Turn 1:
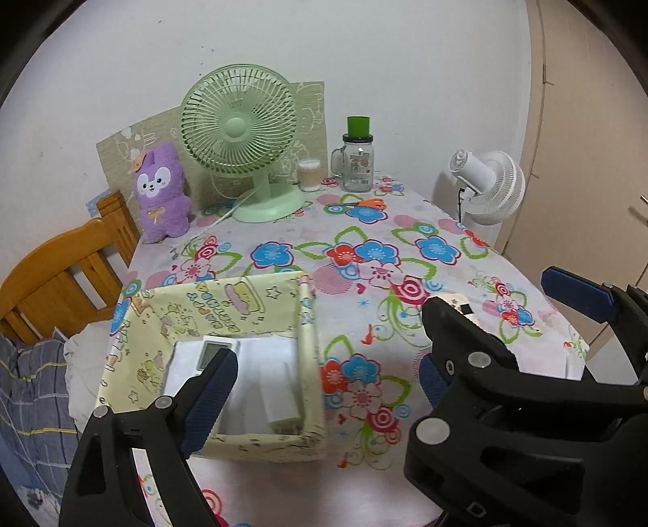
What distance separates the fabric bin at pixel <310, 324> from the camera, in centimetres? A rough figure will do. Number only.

19

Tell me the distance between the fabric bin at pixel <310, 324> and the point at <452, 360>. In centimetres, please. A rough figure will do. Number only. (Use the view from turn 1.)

13

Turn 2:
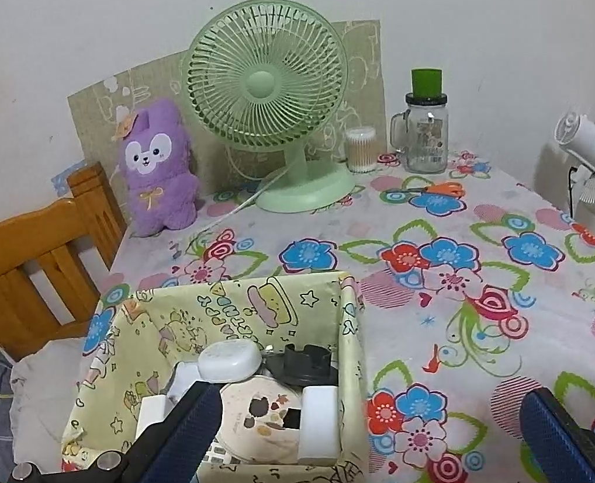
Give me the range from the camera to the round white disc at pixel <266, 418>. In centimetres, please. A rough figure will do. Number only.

24

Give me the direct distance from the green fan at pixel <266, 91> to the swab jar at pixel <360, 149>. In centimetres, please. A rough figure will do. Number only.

26

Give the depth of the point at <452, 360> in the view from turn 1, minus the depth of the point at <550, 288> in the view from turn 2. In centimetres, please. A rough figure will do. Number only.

-25

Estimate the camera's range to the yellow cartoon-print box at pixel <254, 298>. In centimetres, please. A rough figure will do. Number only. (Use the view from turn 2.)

28

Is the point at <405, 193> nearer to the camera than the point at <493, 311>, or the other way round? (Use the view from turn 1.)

point at <493, 311>

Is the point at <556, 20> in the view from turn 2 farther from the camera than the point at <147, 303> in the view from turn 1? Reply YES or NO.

YES

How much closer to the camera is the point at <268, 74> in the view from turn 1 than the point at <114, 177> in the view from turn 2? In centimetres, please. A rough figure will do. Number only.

36

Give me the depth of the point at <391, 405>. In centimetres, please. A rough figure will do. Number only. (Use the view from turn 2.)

26

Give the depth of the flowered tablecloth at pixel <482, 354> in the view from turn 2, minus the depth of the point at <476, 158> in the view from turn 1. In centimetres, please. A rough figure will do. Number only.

-35

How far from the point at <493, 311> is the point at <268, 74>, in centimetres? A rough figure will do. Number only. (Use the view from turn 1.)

50

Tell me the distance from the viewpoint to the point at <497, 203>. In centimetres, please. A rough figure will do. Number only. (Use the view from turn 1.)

63

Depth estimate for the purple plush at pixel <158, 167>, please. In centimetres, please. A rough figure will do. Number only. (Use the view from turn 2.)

56

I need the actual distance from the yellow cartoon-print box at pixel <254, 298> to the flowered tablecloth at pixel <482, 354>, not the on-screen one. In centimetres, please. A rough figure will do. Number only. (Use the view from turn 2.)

20

